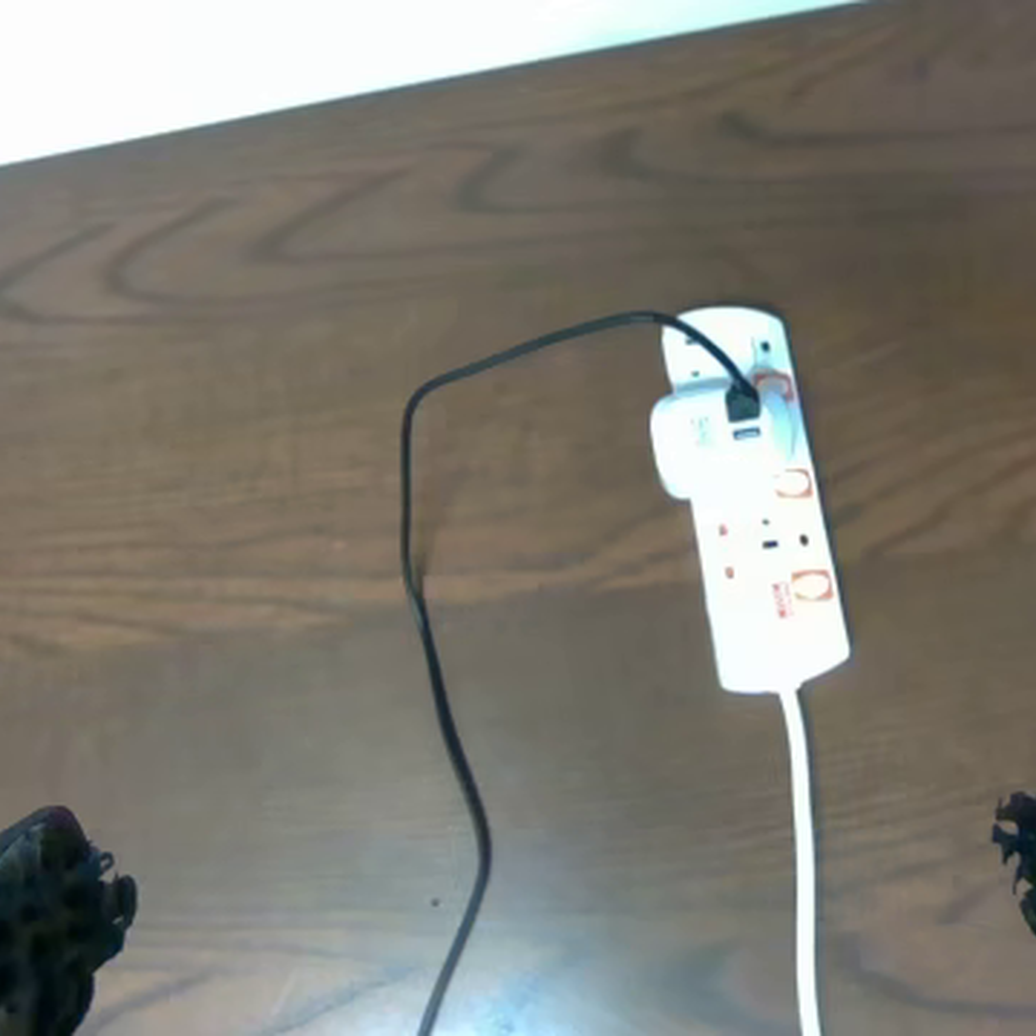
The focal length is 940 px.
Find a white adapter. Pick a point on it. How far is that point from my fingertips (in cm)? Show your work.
Where the fingertips would meet: pixel (527, 856), depth: about 9.5 cm
White adapter: pixel (741, 470), depth: about 46.7 cm
Forward = object depth - fingertip depth = 46.7 - 9.5 = 37.2 cm
Right of the fingertips: about 10.6 cm
Down from the fingertips: about -5.6 cm
Distance = sqrt(forward^2 + right^2 + down^2) = sqrt(37.2^2 + 10.6^2 + (-5.6)^2) = 39.1 cm
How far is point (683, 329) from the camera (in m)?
0.511
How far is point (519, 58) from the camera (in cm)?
60.8
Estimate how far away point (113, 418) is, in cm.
58.5
